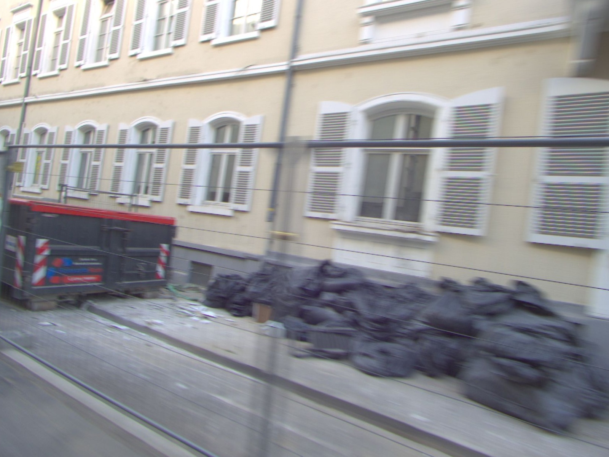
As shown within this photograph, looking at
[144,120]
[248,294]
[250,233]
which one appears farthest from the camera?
[144,120]

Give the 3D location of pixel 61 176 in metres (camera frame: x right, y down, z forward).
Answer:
(-7.74, -1.60, 12.17)

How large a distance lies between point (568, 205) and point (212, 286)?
6593mm

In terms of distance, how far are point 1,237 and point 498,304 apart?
5721mm

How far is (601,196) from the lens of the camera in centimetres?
484

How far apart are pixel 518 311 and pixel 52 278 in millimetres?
6602

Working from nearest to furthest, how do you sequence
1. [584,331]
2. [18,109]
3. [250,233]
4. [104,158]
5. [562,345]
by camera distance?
[562,345]
[584,331]
[250,233]
[104,158]
[18,109]

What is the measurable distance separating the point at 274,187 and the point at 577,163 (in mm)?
5093

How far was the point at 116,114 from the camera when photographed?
1107 cm

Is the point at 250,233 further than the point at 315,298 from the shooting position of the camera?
Yes

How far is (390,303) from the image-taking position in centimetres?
580

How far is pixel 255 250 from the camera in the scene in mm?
7931

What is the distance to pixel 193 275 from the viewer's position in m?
8.92

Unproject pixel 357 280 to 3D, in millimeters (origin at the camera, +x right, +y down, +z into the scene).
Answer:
(872, 836, 6161)

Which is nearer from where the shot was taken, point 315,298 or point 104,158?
point 315,298

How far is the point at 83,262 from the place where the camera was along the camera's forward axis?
601 cm

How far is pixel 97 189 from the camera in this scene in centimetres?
1105

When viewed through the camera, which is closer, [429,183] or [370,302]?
[370,302]

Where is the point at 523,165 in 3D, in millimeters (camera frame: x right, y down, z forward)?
(3224, -888, 5476)

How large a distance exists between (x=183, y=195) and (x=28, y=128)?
8.77 m

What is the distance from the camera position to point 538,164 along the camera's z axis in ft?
17.6

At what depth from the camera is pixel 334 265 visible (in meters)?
6.83

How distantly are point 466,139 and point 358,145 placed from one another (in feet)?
1.70
